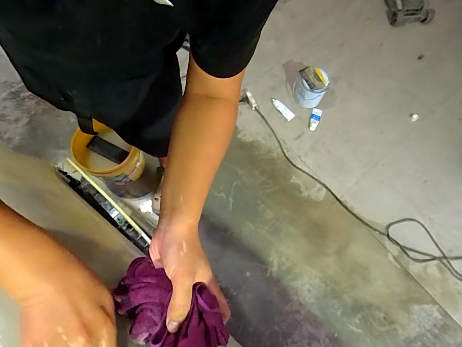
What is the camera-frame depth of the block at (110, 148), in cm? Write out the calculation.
Opposite edges: (89, 140), (125, 159)
Real size across the line of sight ≈ 18.1 cm
Apparent size = √((125 - 89)² + (159 - 140)²) = 41 px
Focal length ≈ 270 px
Depth = focal length · real size / apparent size = 270 · 18.1 / 41 = 119.2 cm
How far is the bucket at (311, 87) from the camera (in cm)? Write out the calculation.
Opposite edges: (319, 68), (302, 107)
Real size across the line of sight ≈ 21.2 cm
Apparent size = √((319 - 302)² + (107 - 68)²) = 43 px
Depth = focal length · real size / apparent size = 270 · 21.2 / 43 = 133.1 cm
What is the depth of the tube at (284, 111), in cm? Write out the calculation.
Opposite edges: (271, 98), (292, 118)
Real size across the line of sight ≈ 15.4 cm
Apparent size = √((292 - 271)² + (118 - 98)²) = 29 px
Depth = focal length · real size / apparent size = 270 · 15.4 / 29 = 143.4 cm
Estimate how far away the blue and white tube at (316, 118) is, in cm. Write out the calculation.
Opposite edges: (318, 109), (311, 131)
Real size across the line of sight ≈ 12.3 cm
Apparent size = √((318 - 311)² + (131 - 109)²) = 23 px
Depth = focal length · real size / apparent size = 270 · 12.3 / 23 = 144.4 cm
